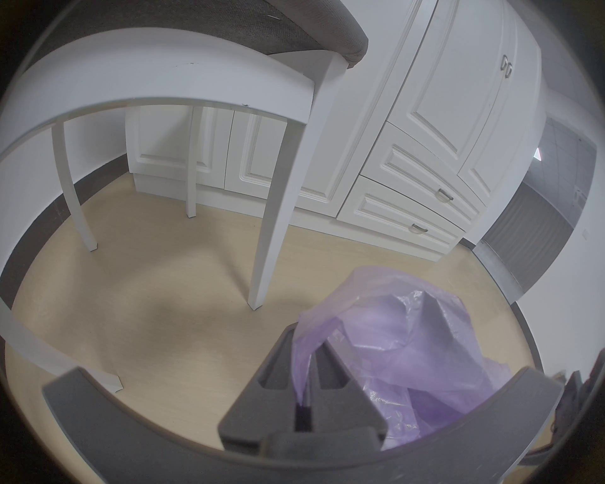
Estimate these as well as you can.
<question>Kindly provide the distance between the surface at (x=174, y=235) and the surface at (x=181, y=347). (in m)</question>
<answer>0.306</answer>
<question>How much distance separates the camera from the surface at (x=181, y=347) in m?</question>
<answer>0.223</answer>
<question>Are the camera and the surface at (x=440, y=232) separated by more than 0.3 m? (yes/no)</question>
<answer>yes</answer>
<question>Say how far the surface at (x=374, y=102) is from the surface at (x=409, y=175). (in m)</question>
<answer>0.267</answer>
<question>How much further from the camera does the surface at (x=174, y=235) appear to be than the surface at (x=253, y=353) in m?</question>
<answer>0.128</answer>
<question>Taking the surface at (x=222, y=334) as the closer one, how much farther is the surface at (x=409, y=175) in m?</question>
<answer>0.203</answer>
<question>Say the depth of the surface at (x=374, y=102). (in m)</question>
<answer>0.333</answer>
